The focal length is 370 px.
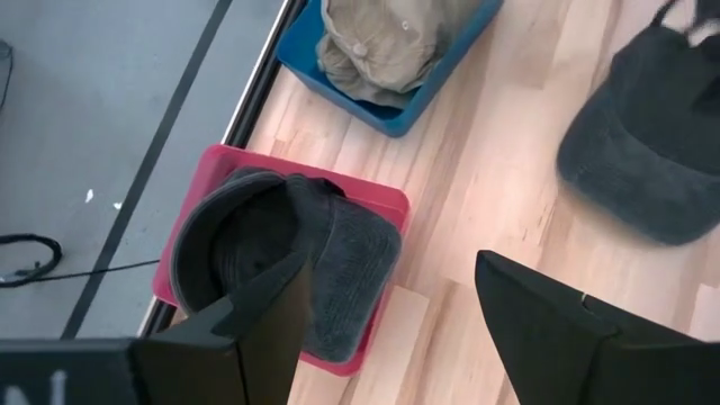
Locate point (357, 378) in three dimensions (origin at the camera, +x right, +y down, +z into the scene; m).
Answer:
(-0.006, 0.188, 0.395)

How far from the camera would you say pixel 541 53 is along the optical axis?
1.422 ft

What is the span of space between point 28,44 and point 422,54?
2.551 m

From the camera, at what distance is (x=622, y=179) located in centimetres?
34.4

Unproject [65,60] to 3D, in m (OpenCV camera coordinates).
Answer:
(-1.545, -0.756, 1.871)

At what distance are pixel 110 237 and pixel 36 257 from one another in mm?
344

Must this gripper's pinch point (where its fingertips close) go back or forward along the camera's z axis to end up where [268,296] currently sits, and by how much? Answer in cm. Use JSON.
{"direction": "back", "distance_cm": 3.5}

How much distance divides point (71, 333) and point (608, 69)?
1.932 meters

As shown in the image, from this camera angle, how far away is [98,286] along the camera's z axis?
4.899ft

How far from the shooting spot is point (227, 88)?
1.611 m

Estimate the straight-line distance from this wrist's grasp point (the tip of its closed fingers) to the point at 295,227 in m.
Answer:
0.276

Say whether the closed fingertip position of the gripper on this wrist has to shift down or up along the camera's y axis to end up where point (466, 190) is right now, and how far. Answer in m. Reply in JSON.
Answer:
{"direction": "up", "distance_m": 0.036}

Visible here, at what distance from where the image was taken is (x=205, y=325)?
62 millimetres

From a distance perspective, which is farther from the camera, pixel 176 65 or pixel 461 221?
pixel 176 65

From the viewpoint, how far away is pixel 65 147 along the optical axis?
1.712 metres

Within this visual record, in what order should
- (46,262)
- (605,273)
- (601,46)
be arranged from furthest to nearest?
(46,262) > (601,46) > (605,273)

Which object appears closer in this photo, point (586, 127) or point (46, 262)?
point (586, 127)

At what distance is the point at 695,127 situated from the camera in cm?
34.1

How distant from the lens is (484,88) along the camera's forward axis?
1.441 ft

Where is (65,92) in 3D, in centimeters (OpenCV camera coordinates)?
(-149.4, -56.7, 180.9)

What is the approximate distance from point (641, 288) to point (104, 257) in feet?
5.917

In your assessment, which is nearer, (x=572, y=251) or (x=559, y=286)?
(x=559, y=286)

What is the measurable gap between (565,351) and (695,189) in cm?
38.4

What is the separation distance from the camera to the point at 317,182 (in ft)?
1.299

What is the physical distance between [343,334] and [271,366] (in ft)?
0.882

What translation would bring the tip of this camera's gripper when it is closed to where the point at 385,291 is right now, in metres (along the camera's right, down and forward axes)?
(0.015, 0.078, 0.298)

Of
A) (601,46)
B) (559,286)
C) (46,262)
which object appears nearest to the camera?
(559,286)
